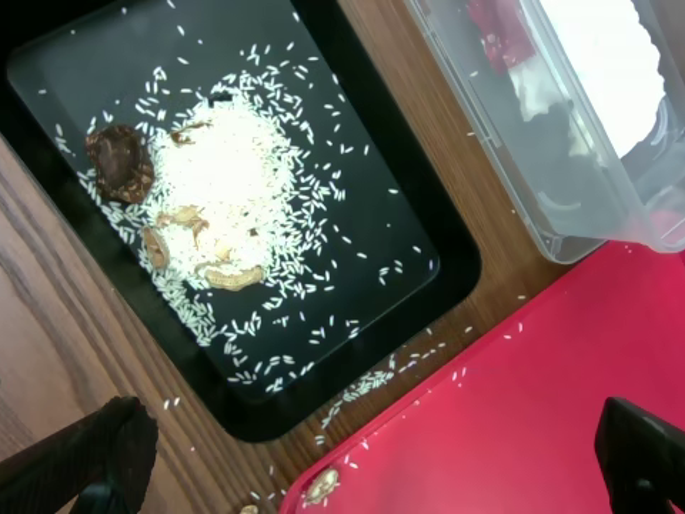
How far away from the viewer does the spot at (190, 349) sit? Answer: about 0.291 meters
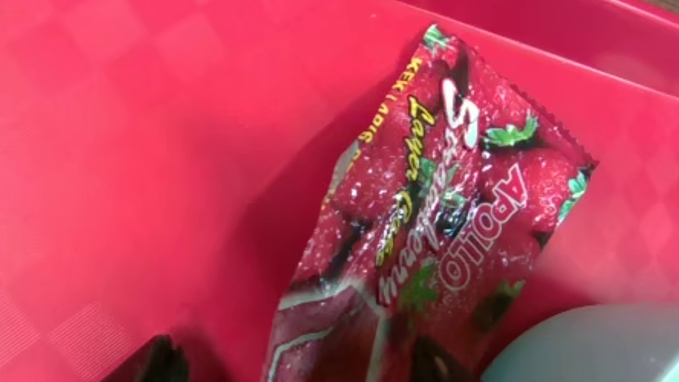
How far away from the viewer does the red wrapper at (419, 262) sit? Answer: about 0.105 meters
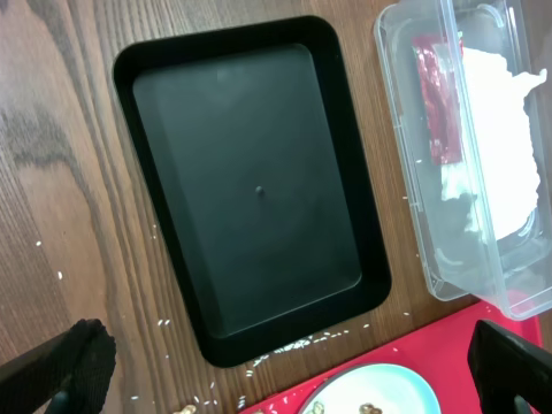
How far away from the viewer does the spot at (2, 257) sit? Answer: about 0.303 meters
